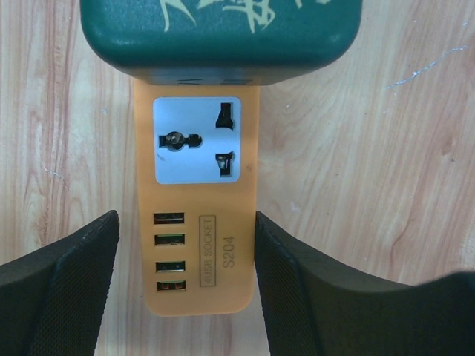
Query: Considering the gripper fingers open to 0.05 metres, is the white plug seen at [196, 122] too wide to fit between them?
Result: nope
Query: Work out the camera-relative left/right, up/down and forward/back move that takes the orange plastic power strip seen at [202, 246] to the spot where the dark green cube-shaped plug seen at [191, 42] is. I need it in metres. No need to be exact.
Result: left 0.00, up 0.05, back 0.07
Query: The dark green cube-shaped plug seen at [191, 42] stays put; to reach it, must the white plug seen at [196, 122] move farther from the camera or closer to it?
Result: closer
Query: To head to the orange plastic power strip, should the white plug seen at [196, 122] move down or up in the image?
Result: down
